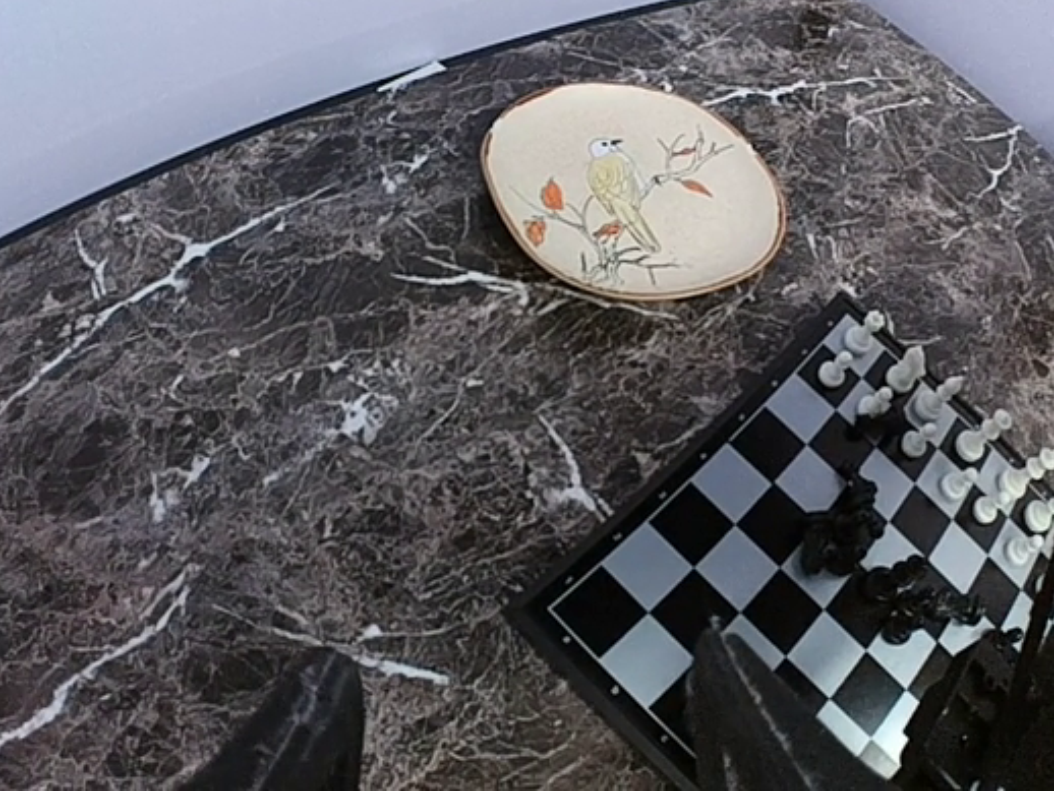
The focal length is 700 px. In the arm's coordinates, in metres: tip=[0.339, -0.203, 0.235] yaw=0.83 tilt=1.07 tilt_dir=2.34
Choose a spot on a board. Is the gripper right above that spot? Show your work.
Board: pixel (703, 548)
Where the gripper would land: (475, 733)
Offset right in the picture ≈ 0.106 m
Offset up in the picture ≈ 0.084 m
Picture right, in the arm's axes = (cos(yaw), sin(yaw)) = (cos(0.83), sin(0.83)) = (0.675, 0.738)
Picture up, in the arm's axes = (-sin(yaw), cos(yaw)) = (-0.738, 0.675)
Move = offset right × picture right + offset up × picture up = 0.106 × (0.675, 0.738) + 0.084 × (-0.738, 0.675) = (0.010, 0.135) m
Target = tip + move = (0.339, -0.203) + (0.010, 0.135) = (0.349, -0.068) m
Distance to move = √(0.010² + 0.135²) = 0.135 m
Lined up (within 0.02 m)? 0.135 ≥ 0.02, so no
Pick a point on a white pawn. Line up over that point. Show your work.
White pawn: pixel (835, 369)
Where the gripper would land: (475, 733)
Offset right in the picture ≈ 0.199 m
Offset up in the picture ≈ 0.181 m
Picture right, in the arm's axes = (cos(yaw), sin(yaw)) = (cos(0.83), sin(0.83)) = (0.675, 0.738)
Picture up, in the arm's axes = (-sin(yaw), cos(yaw)) = (-0.738, 0.675)
Move = offset right × picture right + offset up × picture up = 0.199 × (0.675, 0.738) + 0.181 × (-0.738, 0.675) = (0.001, 0.269) m
Target = tip + move = (0.339, -0.203) + (0.001, 0.269) = (0.340, 0.066) m
Distance to move = √(0.001² + 0.269²) = 0.269 m
Lined up before the move (within 0.02 m)? 0.269 ≥ 0.02, so no
